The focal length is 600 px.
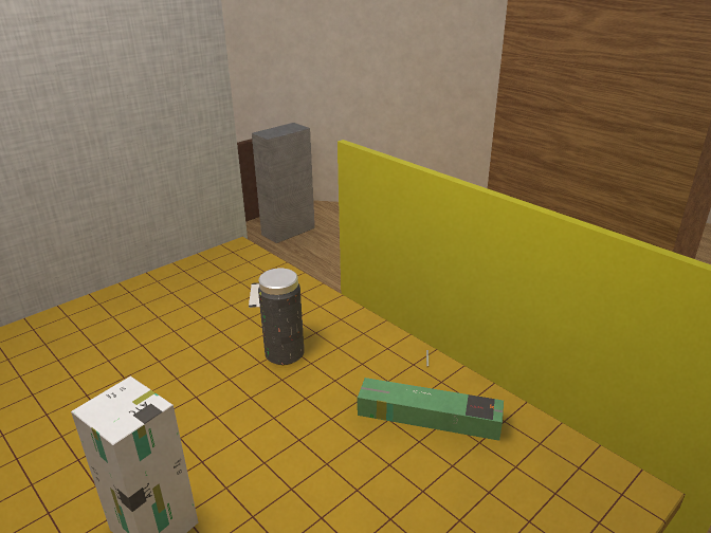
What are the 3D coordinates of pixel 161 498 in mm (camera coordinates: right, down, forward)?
(-211, 253, 656)

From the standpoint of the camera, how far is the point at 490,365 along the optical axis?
136.1 cm

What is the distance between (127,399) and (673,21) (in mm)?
1544

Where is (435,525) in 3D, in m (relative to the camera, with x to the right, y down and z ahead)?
(0.095, 0.308, 0.713)

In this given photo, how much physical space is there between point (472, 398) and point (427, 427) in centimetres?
7.6

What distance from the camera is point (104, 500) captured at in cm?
67.7

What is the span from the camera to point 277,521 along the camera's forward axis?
28.34 inches

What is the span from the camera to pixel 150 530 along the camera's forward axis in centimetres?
65.8

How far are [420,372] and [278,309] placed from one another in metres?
0.25

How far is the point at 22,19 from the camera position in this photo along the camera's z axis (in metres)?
0.93

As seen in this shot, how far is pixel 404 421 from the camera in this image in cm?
85.3

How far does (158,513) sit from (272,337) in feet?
1.10

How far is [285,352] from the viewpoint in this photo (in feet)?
3.13

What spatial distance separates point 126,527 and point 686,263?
0.88 m

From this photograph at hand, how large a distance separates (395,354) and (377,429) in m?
0.17

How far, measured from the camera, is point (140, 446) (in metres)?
0.61

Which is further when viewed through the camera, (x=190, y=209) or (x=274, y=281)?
(x=190, y=209)

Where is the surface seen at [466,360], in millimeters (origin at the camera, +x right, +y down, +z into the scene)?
(262, 222, 1416)

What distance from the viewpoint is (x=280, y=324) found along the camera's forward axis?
92.6 centimetres
